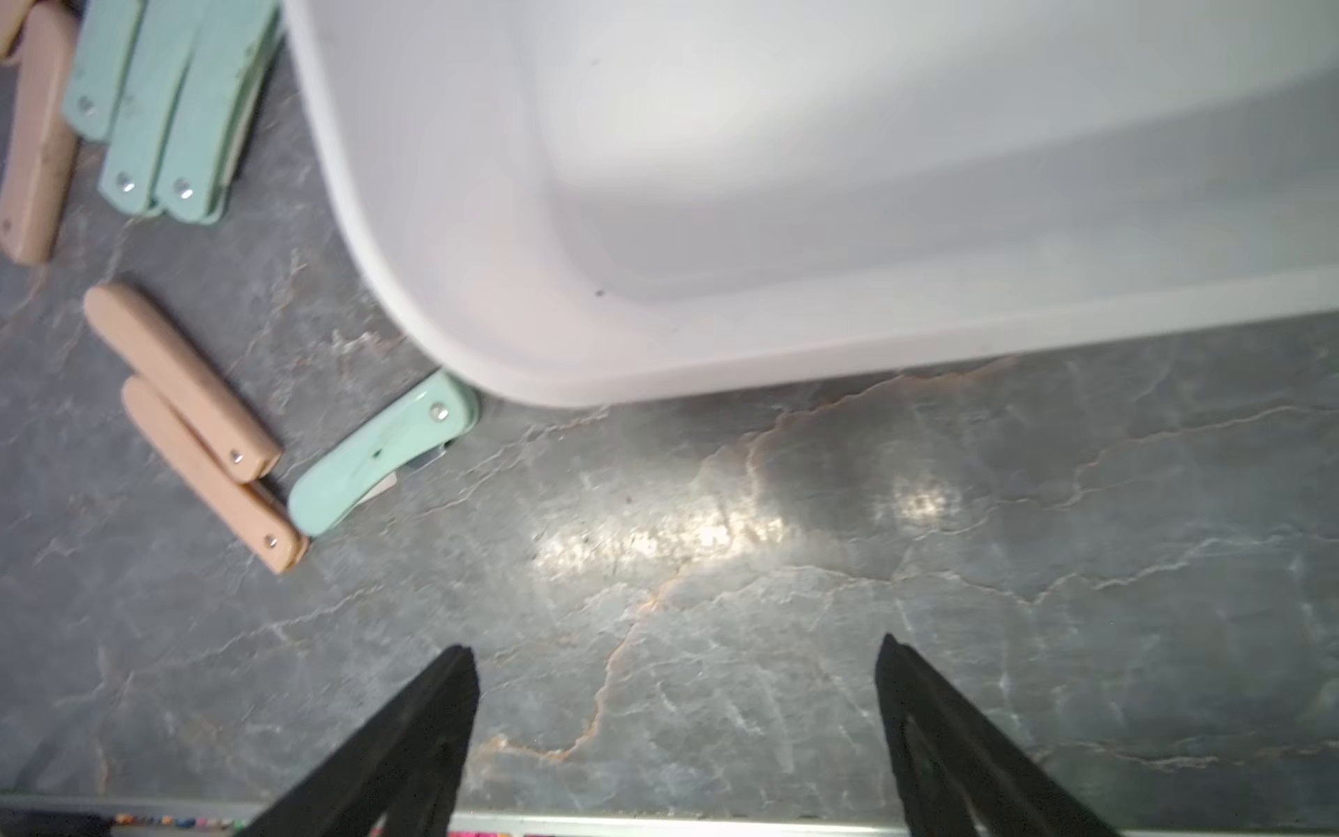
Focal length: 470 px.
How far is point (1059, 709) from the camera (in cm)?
14.4
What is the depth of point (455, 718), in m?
0.090
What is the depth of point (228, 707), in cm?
23.4
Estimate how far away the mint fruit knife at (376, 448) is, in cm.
16.7
